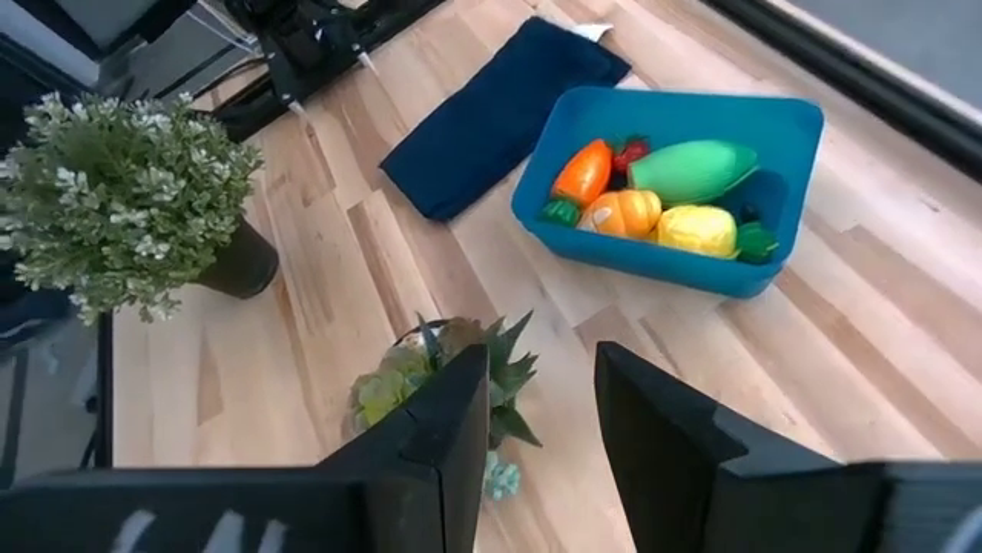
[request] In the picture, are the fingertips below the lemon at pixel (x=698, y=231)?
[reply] Yes.
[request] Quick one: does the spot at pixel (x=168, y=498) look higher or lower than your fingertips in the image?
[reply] The spot at pixel (x=168, y=498) is lower in the image.
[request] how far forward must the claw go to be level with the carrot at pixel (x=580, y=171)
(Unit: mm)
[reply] Around 306 millimetres to go.
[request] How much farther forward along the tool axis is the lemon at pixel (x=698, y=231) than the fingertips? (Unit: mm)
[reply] Around 222 millimetres forward.
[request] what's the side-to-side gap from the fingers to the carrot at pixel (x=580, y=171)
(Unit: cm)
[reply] Approximately 5.2 centimetres right.
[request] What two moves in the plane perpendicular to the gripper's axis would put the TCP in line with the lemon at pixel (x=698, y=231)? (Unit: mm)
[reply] Go 119 millimetres right and 31 millimetres down.
